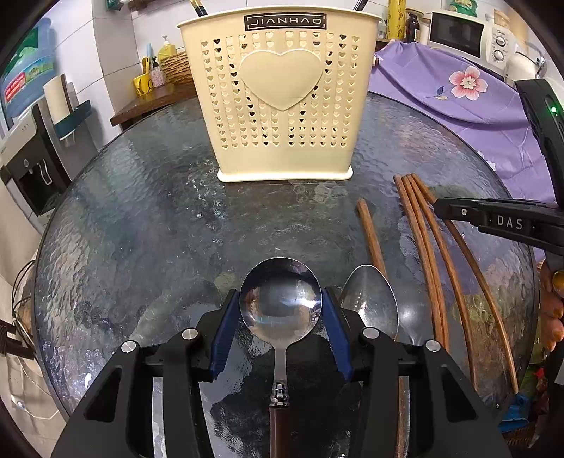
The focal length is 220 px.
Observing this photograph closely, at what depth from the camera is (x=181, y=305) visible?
0.424ft

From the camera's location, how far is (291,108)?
144mm

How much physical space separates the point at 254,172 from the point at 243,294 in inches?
4.84

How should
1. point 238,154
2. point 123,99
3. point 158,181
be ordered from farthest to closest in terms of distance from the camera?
1. point 123,99
2. point 158,181
3. point 238,154

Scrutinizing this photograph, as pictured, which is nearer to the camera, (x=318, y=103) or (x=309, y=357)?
(x=309, y=357)

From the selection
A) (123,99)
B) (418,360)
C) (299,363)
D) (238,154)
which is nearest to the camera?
(418,360)

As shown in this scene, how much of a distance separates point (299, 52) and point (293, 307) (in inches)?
6.39

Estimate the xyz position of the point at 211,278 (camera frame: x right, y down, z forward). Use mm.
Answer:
(-49, 28, 142)

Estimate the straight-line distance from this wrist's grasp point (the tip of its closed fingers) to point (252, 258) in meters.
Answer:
0.035

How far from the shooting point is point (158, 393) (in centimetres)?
9.3

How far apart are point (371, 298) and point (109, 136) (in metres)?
1.040

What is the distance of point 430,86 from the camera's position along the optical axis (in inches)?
20.49

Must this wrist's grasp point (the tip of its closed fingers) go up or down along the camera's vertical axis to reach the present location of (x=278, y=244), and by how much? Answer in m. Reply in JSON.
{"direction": "up", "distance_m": 0.030}

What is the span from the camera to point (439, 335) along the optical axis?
10.2 cm

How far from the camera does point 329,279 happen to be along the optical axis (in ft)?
0.456

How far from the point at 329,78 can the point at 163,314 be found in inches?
7.96

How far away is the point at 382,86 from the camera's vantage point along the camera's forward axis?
57.0 cm

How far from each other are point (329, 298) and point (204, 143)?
26.2 cm

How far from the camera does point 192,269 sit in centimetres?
14.7

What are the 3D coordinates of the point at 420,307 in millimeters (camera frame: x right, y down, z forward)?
(93, 48, 119)

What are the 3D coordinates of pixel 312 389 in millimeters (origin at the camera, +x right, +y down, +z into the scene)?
(17, 84, 97)

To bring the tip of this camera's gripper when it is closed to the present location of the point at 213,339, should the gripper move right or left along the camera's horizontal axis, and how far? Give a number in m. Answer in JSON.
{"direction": "left", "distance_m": 0.027}

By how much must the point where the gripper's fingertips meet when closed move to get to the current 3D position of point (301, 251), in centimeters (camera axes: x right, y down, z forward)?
(1.5, -2.4, 2.3)

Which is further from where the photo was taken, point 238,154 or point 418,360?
point 238,154

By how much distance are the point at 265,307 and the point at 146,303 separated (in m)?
0.091

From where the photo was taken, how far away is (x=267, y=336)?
11.1 cm

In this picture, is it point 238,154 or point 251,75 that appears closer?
point 251,75
